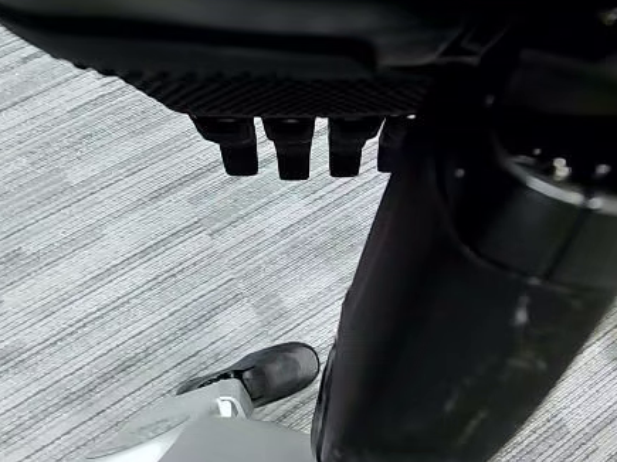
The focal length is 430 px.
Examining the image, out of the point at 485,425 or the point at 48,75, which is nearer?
the point at 485,425

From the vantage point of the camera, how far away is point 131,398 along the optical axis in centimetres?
56.8

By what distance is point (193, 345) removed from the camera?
1.930 ft

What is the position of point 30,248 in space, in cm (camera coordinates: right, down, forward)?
(-38.5, 2.5, 61.1)

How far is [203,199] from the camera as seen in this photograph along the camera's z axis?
64.3 cm

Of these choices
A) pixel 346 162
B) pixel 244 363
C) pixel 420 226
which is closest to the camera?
pixel 420 226

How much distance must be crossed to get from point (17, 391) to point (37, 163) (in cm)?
31.7

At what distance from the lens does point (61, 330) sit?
23.04 inches

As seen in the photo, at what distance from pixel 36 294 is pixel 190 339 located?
21.8 centimetres

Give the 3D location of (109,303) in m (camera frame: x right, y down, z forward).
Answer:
(-0.271, 0.101, 0.597)

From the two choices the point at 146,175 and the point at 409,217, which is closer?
the point at 409,217

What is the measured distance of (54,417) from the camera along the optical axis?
559mm

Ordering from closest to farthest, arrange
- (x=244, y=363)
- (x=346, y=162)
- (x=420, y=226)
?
1. (x=420, y=226)
2. (x=346, y=162)
3. (x=244, y=363)

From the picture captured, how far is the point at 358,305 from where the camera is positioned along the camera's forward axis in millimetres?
68

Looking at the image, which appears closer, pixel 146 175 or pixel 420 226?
pixel 420 226

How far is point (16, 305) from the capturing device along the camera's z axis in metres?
0.591

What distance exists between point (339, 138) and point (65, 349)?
22.86 inches

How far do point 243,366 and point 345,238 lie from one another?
0.755ft

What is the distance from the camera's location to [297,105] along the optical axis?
82 mm

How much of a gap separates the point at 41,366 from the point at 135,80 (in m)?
0.628

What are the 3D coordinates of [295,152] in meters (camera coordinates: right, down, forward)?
(-0.004, -0.028, 0.156)

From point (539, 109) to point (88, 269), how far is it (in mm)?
651

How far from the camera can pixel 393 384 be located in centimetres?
6.4
